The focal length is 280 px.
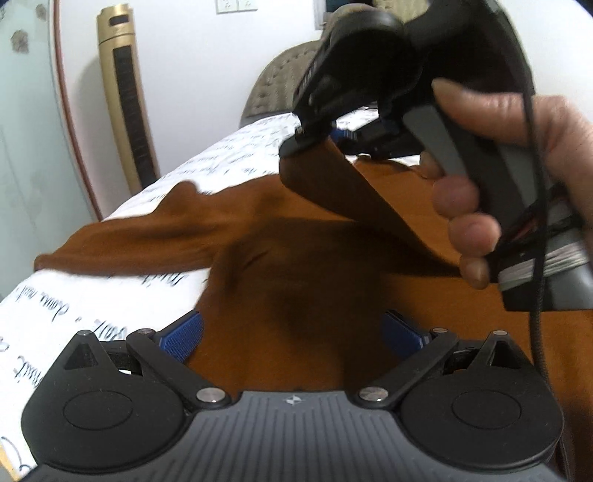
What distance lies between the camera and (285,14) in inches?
34.89

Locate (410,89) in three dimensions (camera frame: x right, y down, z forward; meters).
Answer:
(0.066, -0.088, 0.128)

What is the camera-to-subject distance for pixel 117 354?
7.9cm

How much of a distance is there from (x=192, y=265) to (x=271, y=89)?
1038mm

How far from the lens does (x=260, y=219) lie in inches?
11.07

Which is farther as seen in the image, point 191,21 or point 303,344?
point 191,21

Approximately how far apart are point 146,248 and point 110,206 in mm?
1033

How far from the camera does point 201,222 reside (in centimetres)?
25.7

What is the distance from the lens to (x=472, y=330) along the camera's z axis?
0.547 feet

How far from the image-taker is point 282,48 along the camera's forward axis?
3.187ft

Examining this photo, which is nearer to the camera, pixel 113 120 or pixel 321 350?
pixel 321 350

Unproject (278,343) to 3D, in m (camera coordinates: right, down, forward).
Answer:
(-0.009, 0.058, 0.162)

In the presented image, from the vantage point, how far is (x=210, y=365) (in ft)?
0.480

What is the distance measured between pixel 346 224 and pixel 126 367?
0.223 meters

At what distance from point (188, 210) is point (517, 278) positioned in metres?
0.269

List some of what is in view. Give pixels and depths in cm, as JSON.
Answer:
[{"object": "brown garment", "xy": [296, 259], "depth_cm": 23.2}, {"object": "gold tower fan", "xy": [125, 104], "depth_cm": 66.8}]

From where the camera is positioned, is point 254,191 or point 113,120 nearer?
point 254,191

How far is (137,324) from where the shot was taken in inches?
7.21
